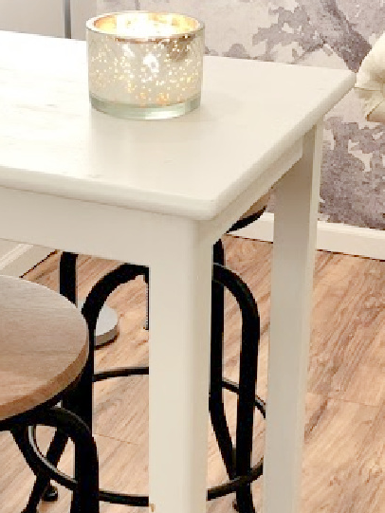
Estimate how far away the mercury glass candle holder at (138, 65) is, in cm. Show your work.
Opposite edges: (87, 65), (203, 65)
True span ≈ 12.3 cm
Span in pixels = 203 - 87 = 116 px
Focal length ≈ 1250 px
Distance = focal length * true span / span in pixels = 1250 * 12.3 / 116 = 132.5 cm
